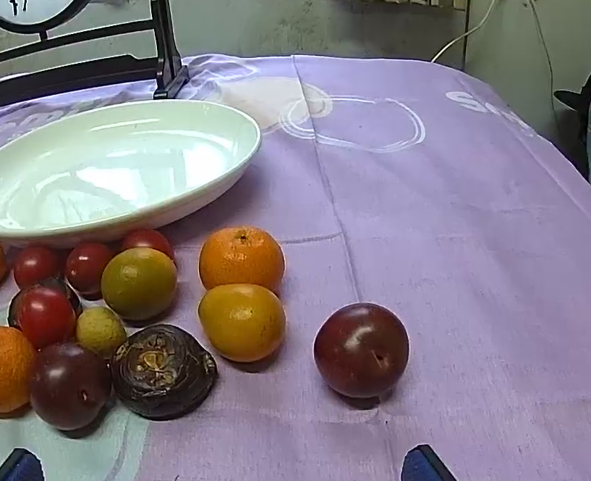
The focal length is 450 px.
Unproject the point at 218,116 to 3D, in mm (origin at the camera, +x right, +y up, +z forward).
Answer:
(-70, 120, 410)

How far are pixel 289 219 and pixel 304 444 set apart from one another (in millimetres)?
169

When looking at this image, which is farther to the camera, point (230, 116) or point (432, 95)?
point (432, 95)

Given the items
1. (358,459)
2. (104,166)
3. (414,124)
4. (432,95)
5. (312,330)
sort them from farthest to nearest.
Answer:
(432,95)
(414,124)
(104,166)
(312,330)
(358,459)

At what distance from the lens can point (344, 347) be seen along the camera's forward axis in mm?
179

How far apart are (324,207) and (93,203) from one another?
0.174m

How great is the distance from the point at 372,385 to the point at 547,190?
0.968ft

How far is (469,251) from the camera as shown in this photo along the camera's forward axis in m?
0.279

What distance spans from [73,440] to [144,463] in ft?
0.120

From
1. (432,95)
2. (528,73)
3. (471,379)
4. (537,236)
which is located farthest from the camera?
(528,73)

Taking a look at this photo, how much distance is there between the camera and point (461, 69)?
3.670ft

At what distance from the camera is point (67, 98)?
0.570 meters

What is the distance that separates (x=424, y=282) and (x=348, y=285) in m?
0.046

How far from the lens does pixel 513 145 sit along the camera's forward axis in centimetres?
43.1

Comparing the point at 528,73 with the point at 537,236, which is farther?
the point at 528,73

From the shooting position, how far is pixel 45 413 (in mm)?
155

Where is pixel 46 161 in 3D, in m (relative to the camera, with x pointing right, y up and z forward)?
(-0.237, 0.086, 0.383)

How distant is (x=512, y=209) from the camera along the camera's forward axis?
12.88 inches

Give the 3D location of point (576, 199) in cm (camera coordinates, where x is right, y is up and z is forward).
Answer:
(26.4, 5.0, 35.8)

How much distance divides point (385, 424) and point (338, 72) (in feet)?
1.685

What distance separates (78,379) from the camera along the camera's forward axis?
0.160m

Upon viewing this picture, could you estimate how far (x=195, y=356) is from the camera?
183 mm

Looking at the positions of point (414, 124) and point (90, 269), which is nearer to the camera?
point (90, 269)
